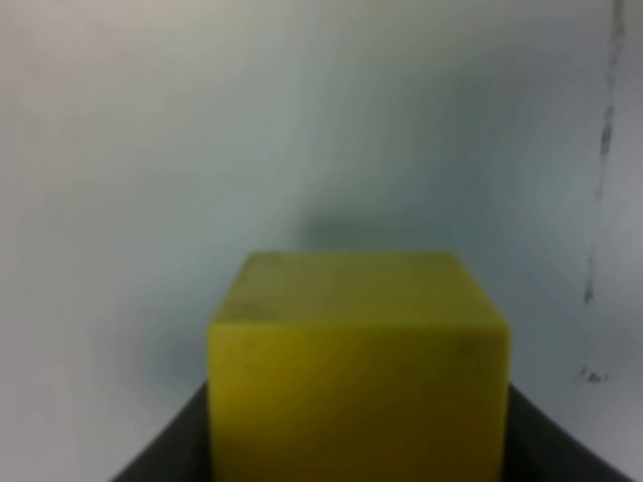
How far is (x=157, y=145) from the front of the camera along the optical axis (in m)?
0.150

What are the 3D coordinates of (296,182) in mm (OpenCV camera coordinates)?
(-6, -16, 157)

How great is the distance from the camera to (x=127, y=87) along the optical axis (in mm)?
144

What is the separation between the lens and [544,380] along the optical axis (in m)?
0.189

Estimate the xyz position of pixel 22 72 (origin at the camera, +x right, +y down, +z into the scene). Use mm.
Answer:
(-68, -39, 140)

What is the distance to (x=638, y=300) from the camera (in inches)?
7.17

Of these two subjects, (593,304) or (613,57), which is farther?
(593,304)

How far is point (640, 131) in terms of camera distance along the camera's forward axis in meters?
0.163

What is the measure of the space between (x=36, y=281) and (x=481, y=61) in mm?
127

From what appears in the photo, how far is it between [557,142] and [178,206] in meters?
0.101

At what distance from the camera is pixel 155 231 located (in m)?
0.158

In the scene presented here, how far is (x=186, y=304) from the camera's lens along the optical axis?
0.547 ft

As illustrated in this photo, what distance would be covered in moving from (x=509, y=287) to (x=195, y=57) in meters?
0.107

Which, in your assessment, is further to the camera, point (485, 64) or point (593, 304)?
point (593, 304)

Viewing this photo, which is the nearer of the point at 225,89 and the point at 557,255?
the point at 225,89

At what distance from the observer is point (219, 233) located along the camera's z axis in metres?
0.160

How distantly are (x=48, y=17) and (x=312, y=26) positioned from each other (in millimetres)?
59

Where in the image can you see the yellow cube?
(357, 377)
